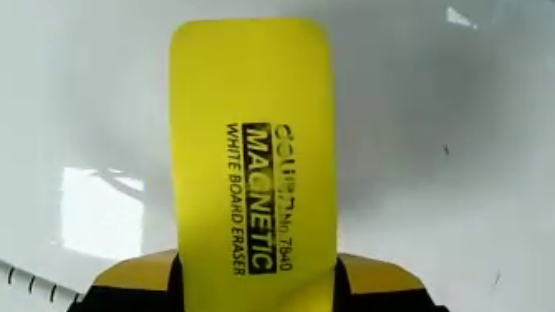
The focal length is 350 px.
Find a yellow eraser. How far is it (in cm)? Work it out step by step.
Location: (252, 85)
Edge pixels: (174, 190), (334, 186)
Span in the image = sqrt((334 - 174)**2 + (190 - 186)**2) = 160 px
Real span ~ 4.4 cm
Distance from the camera = focal length * real span / span in the image = 350 * 4.4 / 160 = 9.6 cm
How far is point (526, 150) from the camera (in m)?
0.199
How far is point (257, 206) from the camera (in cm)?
9.0
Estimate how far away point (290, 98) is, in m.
0.095
